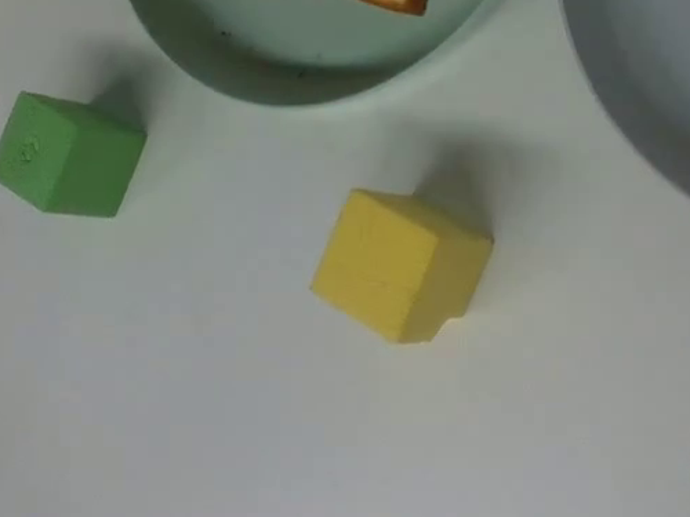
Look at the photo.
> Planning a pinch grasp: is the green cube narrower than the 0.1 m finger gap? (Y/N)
Y
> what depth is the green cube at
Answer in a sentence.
It's 0.445 m away.
